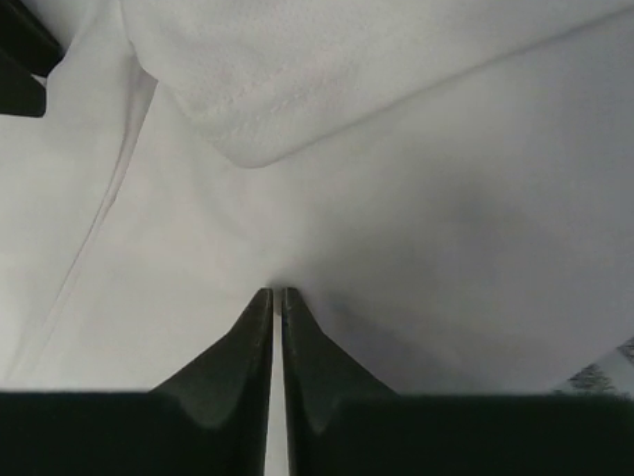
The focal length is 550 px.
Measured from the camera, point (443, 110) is 0.116 m away.
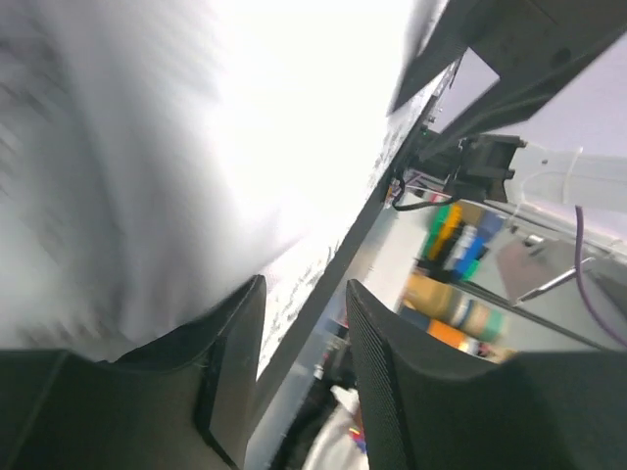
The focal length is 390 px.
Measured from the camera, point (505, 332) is 2.834 m away.
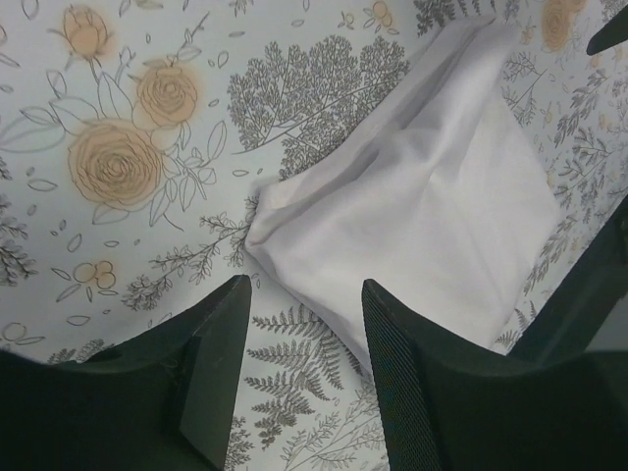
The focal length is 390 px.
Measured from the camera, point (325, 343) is 0.254 m away.
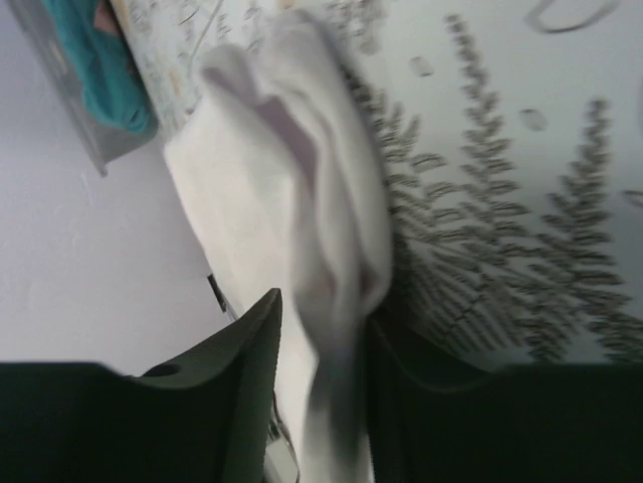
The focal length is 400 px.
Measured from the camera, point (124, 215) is 0.754 m away.
